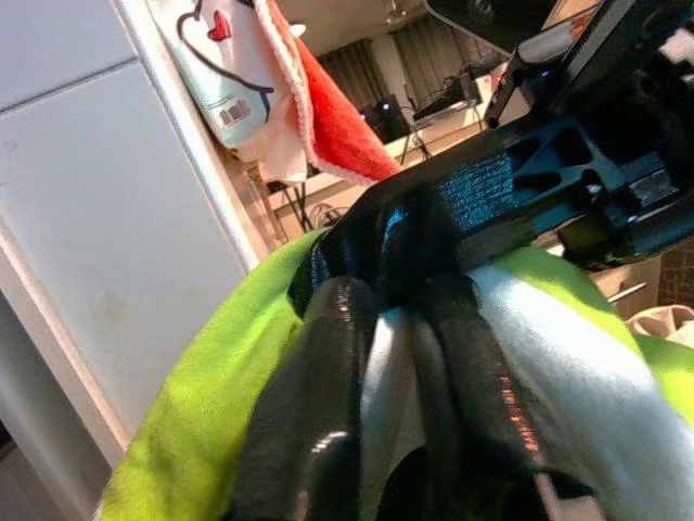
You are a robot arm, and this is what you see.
From this vantage point, how far off is the spot at (x=88, y=409)?
A. 59.1 cm
B. 29.3 cm
C. 7.2 cm
D. 14.5 cm
Answer:
B
What depth would a depth sensor at the camera report for the spot at (x=384, y=267)?
A. 20.1 cm
B. 10.0 cm
Answer:
B
Is it the case that the spot at (x=600, y=37) is closer to the camera than the spot at (x=60, y=442)?
A. No
B. Yes
Answer:
B
Which is closer to where the photo was taken from, the spot at (x=81, y=413) or the spot at (x=540, y=233)?
A. the spot at (x=81, y=413)
B. the spot at (x=540, y=233)
Answer:
B
